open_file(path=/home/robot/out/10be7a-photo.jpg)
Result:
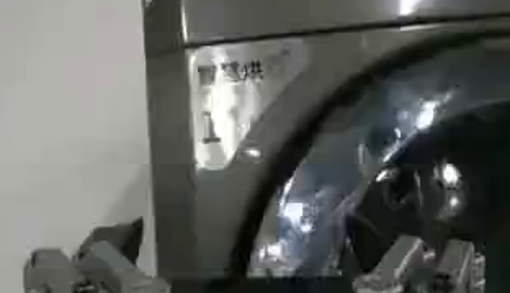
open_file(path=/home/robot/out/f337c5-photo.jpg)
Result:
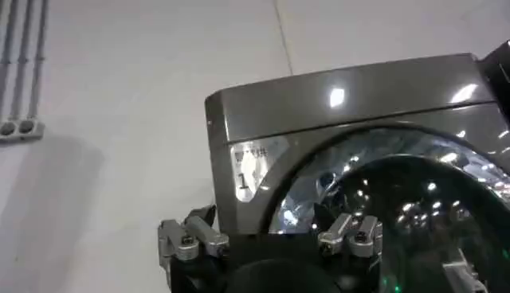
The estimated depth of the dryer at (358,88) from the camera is 23 inches.
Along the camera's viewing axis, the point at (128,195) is 51 inches out.
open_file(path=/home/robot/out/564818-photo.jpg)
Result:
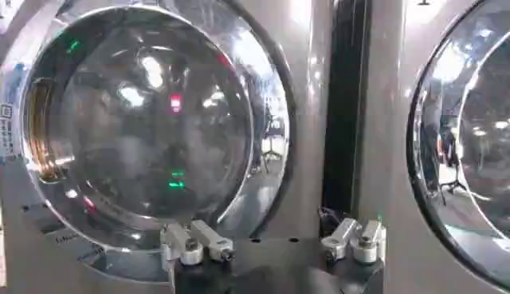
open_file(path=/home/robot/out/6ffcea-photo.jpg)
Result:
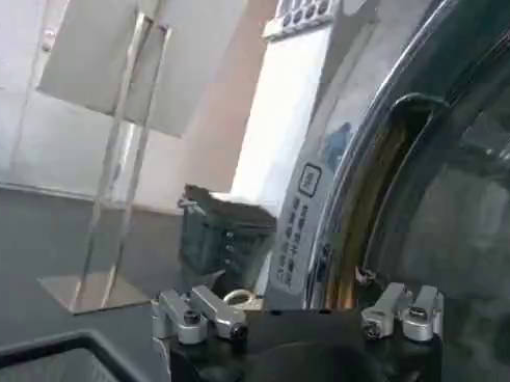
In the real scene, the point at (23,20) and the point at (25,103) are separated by 23 inches, point to point.
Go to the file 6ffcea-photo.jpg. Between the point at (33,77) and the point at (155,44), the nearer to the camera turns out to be the point at (155,44).
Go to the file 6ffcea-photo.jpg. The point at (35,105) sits 108 inches from the camera.
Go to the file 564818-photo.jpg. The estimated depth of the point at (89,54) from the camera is 20 inches.
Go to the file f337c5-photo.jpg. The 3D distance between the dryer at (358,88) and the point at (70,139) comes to 58 inches.
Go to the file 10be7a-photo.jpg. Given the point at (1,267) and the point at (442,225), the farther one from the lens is the point at (1,267).
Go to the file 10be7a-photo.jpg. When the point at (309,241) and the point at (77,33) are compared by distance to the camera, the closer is the point at (309,241).
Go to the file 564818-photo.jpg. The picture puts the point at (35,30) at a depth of 19 inches.
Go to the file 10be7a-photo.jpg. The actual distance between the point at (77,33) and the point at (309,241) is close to 41 inches.
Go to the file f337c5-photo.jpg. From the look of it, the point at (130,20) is 64 inches from the camera.
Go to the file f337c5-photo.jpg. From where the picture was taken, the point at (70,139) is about 55 inches away.
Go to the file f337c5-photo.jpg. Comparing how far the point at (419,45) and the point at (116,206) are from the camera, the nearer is the point at (116,206).
